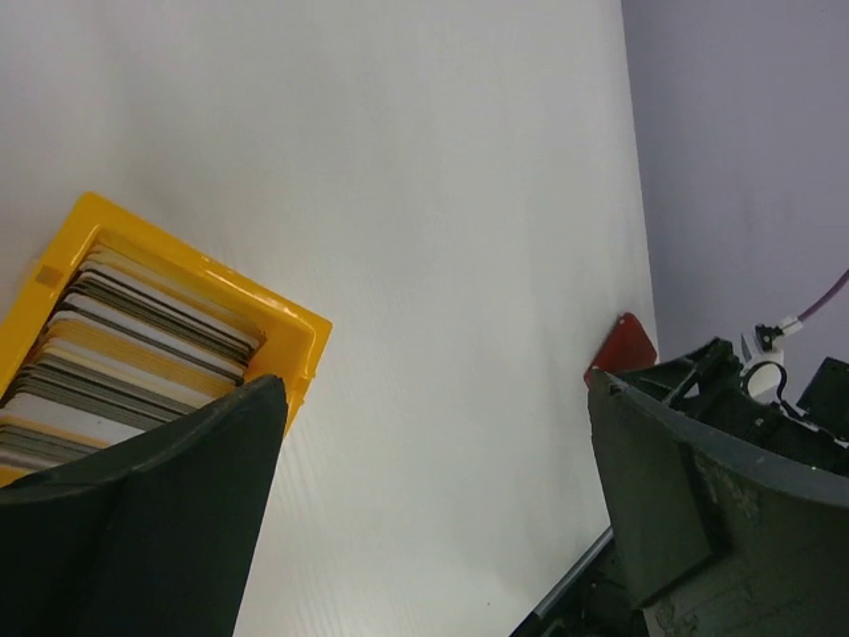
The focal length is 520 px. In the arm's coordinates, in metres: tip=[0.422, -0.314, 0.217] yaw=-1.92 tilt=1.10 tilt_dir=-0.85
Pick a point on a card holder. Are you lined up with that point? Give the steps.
Card holder: at (295, 343)
Spot straight below the gripper: (227, 363)
Offset right in the picture ≈ 0.021 m
Offset up in the picture ≈ 0.010 m
Picture right, in the arm's axes = (cos(yaw), sin(yaw)) = (cos(-1.92), sin(-1.92)) = (-0.342, -0.940)
Picture up, in the arm's axes = (-sin(yaw), cos(yaw)) = (0.940, -0.342)
Move = offset right * picture right + offset up * picture up = 0.021 * (-0.342, -0.940) + 0.010 * (0.940, -0.342) = (0.002, -0.023) m
Goal = tip + move = (0.422, -0.314) + (0.002, -0.023) = (0.424, -0.337) m
Length of the move = sqrt(0.002^2 + (-0.023)^2) = 0.023 m
Lined up (within 0.02 m)? 0.023 >= 0.02, so no
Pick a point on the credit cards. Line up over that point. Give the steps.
Credit cards: at (133, 347)
Spot straight below the gripper: (227, 363)
Offset right in the picture ≈ -0.045 m
Offset up in the picture ≈ 0.008 m
Picture right, in the arm's axes = (cos(yaw), sin(yaw)) = (cos(-1.92), sin(-1.92)) = (-0.342, -0.940)
Picture up, in the arm's axes = (-sin(yaw), cos(yaw)) = (0.940, -0.342)
Move = offset right * picture right + offset up * picture up = -0.045 * (-0.342, -0.940) + 0.008 * (0.940, -0.342) = (0.023, 0.040) m
Goal = tip + move = (0.422, -0.314) + (0.023, 0.040) = (0.445, -0.274) m
Length of the move = sqrt(0.023^2 + 0.040^2) = 0.046 m
Lined up before moving (within 0.02 m)? 0.046 >= 0.02, so no
